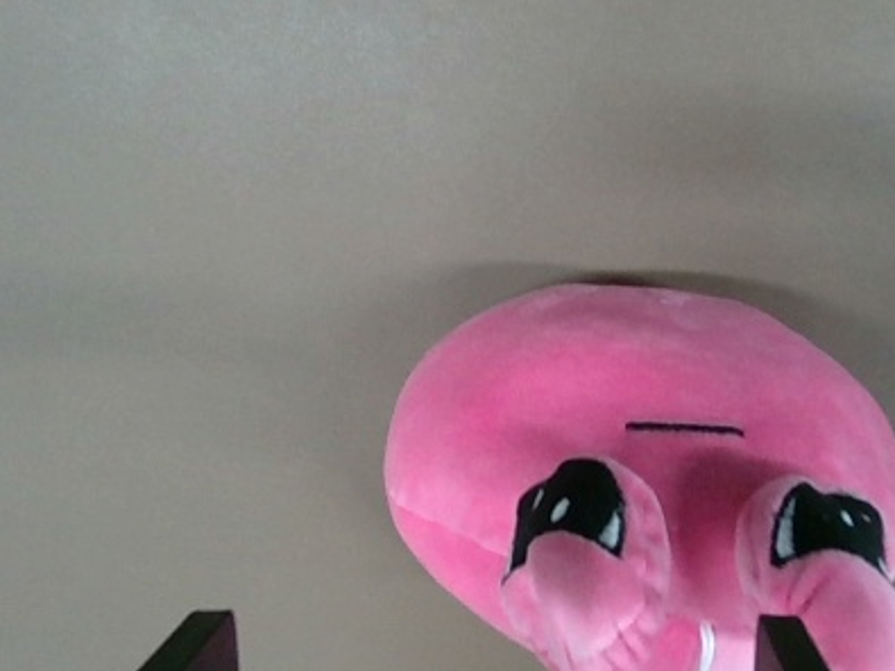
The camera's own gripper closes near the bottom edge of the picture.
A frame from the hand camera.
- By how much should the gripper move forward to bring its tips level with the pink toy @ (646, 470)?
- 9.5 centimeters.
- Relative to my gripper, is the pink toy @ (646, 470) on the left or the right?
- Right.
